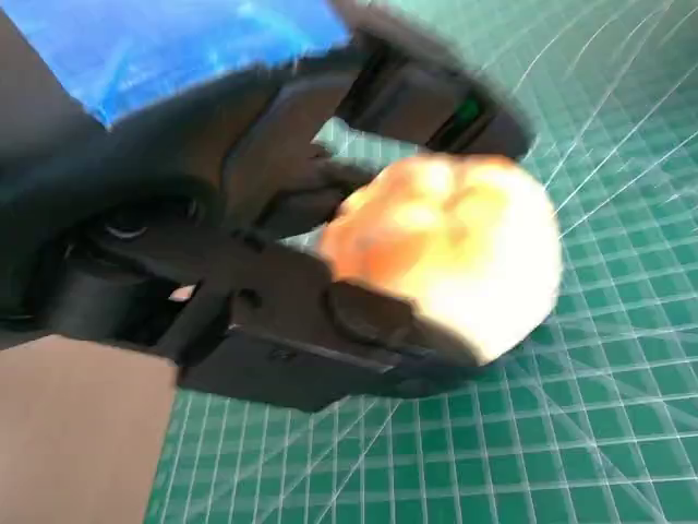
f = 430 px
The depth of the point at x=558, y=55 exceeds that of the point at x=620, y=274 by 66 millimetres.
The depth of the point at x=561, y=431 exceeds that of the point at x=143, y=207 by 51 millimetres.
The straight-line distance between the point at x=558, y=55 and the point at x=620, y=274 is 122 millimetres.
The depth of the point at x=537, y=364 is 130 millimetres.
